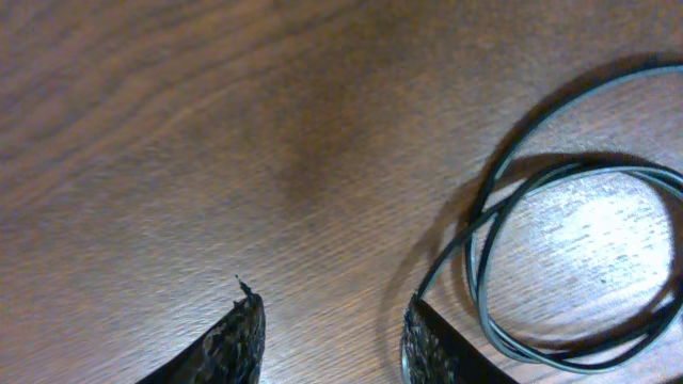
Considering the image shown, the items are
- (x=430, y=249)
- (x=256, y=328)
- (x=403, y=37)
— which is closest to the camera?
(x=256, y=328)

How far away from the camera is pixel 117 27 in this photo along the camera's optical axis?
9.8 cm

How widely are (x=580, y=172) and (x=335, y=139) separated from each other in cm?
8.3

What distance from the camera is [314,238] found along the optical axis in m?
0.12

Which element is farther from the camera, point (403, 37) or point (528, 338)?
point (528, 338)

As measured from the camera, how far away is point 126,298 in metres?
0.12

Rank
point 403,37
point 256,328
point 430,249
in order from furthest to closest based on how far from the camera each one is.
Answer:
point 430,249 → point 403,37 → point 256,328

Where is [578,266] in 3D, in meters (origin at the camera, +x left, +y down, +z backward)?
(-0.089, 0.028, -0.129)

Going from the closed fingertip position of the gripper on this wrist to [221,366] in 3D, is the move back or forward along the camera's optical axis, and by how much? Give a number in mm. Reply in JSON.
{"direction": "back", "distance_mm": 35}

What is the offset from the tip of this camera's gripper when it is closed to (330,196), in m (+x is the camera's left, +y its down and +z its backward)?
(0.003, -0.032, -0.021)

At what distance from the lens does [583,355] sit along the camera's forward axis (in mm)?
140

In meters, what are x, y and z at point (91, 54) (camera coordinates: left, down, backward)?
(0.073, -0.040, -0.100)

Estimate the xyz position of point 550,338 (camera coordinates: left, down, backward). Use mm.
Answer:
(-84, 59, -139)

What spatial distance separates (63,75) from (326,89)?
0.08 metres

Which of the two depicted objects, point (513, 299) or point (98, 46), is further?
point (513, 299)

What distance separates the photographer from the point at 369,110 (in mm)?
109

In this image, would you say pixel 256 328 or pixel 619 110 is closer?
pixel 256 328

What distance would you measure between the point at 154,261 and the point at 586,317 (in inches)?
6.51

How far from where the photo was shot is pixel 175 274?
0.12m

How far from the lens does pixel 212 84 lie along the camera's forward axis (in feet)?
0.34

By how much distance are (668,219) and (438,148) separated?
0.301 feet

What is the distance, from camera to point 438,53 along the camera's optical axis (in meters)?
0.10

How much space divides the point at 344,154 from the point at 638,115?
9.9 cm

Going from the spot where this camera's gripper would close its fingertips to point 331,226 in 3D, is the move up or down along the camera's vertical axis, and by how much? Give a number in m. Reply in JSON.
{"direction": "up", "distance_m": 0.022}

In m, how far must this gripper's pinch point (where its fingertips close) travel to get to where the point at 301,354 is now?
0.05

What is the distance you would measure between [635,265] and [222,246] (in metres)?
0.15

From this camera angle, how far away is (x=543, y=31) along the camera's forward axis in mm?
105
